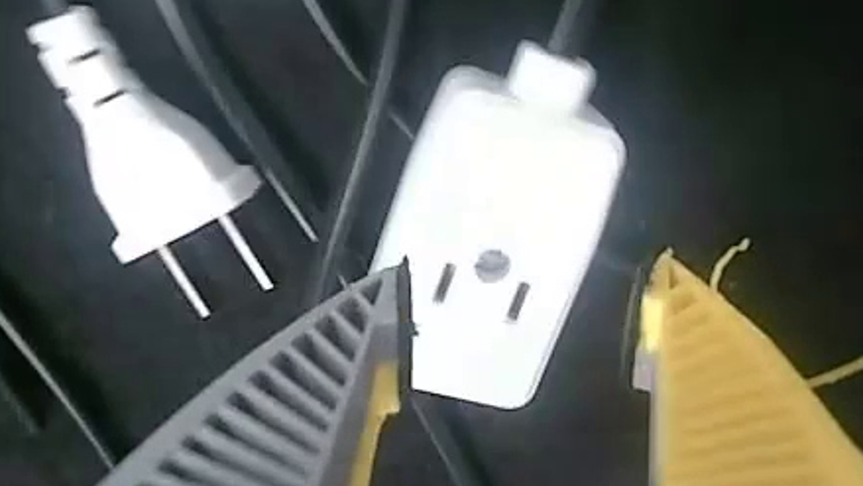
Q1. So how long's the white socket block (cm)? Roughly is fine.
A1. 6 cm.

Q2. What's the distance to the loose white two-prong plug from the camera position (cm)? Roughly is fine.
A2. 14 cm.

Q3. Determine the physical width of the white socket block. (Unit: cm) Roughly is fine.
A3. 3 cm.

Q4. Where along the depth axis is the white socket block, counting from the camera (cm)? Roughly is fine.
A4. 13 cm.

